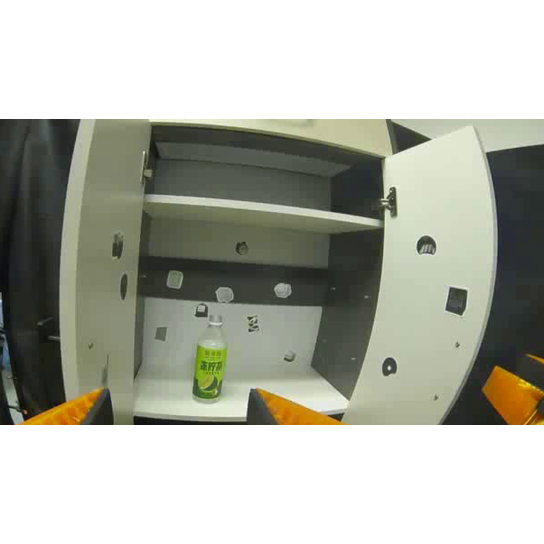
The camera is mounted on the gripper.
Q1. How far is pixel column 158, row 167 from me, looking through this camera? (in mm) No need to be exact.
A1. Pixel column 158, row 167 sits about 671 mm away.

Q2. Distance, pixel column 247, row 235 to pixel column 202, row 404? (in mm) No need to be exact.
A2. Approximately 477 mm.

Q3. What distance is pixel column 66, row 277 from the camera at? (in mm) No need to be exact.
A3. Pixel column 66, row 277 sits about 173 mm away.

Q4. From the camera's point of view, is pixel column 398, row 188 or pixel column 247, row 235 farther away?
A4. That's pixel column 247, row 235.

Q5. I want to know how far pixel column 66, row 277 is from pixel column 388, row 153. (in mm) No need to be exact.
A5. Approximately 619 mm.

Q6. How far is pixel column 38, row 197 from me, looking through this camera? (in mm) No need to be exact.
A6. Maybe 597 mm.

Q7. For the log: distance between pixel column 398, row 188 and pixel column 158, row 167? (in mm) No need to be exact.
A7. 583 mm or so.

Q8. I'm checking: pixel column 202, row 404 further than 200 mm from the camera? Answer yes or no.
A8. Yes.

